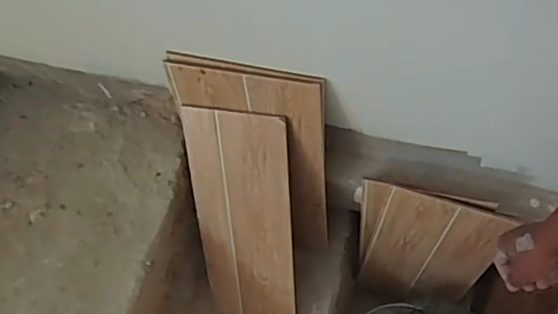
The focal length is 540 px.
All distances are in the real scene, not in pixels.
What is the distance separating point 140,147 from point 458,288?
24.53 inches

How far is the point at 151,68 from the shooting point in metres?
0.811

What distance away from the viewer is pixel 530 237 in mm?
627

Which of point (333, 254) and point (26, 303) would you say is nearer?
point (26, 303)

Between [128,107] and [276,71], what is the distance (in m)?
0.326

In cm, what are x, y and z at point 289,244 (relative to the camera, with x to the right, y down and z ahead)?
(2.0, 13.8, 84.8)

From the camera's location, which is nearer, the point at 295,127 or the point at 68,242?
the point at 295,127

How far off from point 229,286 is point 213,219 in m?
0.126

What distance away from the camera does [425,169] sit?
2.697 ft

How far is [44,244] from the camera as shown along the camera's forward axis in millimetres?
854

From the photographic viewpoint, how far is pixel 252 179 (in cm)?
79.3

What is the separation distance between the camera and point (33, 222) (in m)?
0.869

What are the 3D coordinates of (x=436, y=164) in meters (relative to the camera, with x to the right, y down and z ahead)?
(0.246, 0.012, 0.814)

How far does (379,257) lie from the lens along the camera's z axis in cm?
99.0

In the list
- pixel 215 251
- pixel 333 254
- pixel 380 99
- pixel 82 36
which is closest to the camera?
pixel 380 99

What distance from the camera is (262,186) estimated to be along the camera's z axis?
2.613ft

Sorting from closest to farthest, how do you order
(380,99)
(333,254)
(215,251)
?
(380,99) → (215,251) → (333,254)

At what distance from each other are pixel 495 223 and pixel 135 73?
570 mm

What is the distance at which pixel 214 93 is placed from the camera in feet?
2.436

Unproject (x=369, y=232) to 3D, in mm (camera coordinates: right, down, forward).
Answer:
(161, 134, 938)

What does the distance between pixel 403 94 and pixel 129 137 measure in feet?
1.478

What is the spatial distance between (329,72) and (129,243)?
40.0 cm

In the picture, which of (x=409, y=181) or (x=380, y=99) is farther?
(x=409, y=181)
